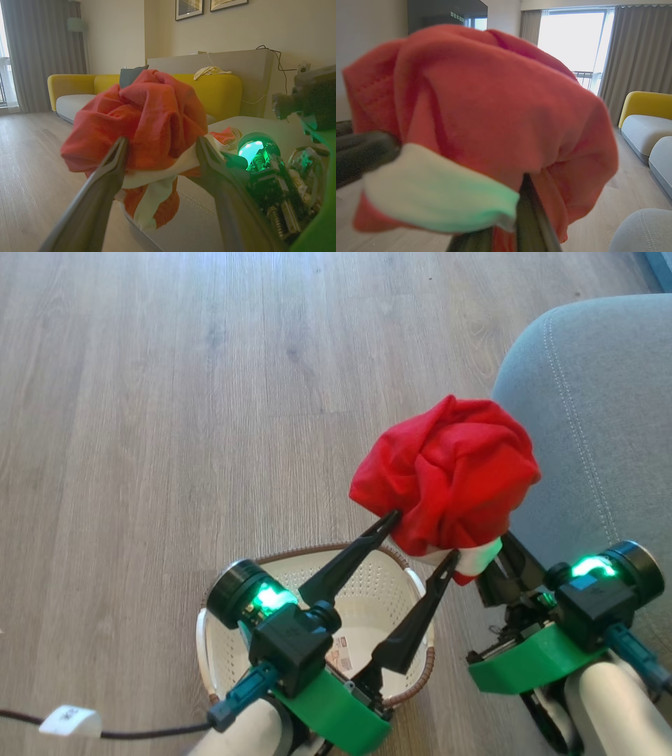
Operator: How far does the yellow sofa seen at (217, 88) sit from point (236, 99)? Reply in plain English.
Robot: The distance from point (236, 99) to the yellow sofa seen at (217, 88) is 0.22 metres.
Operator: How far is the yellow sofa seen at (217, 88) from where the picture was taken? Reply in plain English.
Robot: The distance from the camera to the yellow sofa seen at (217, 88) comes out to 1.33 metres.
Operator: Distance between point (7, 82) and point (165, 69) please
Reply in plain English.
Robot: The Euclidean distance from point (7, 82) to point (165, 69) measures 2.73 metres.
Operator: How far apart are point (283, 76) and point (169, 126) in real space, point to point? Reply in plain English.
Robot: Between point (283, 76) and point (169, 126), the distance is 1.82 metres.
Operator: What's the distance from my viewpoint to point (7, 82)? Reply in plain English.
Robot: The z-distance from the camera to point (7, 82) is 2.69 metres.
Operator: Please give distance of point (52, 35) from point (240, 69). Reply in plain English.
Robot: The real-world distance between point (52, 35) and point (240, 69) is approximately 3.26 metres.
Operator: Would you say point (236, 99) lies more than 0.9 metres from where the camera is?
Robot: yes
